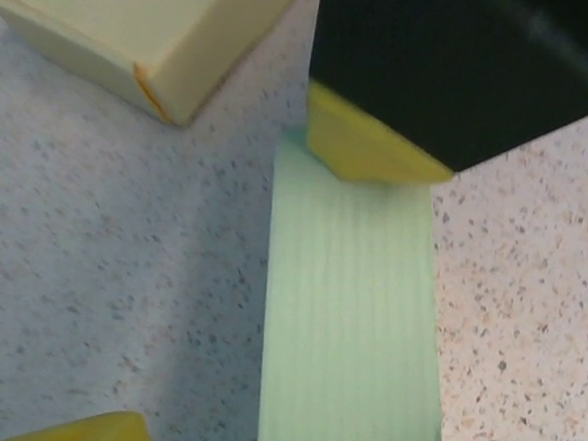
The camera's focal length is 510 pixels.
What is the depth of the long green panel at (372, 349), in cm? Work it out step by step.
True size ≈ 3.9 cm
Opposite edges: (263, 349), (436, 349)
Size in pixels = 436 - 263 = 173 px
Depth = focal length × true size / size in pixels = 510 × 3.9 / 173 = 11.5 cm
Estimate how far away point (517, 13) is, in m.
0.081
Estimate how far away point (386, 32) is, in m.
0.087
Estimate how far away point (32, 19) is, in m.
0.247
